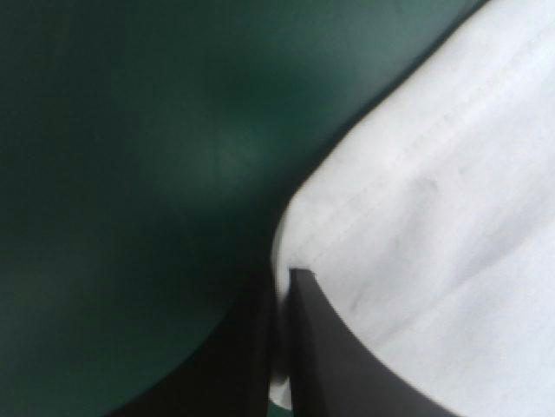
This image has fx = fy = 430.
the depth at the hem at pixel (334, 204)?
~0.105 m.
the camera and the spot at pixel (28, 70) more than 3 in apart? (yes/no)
Yes.
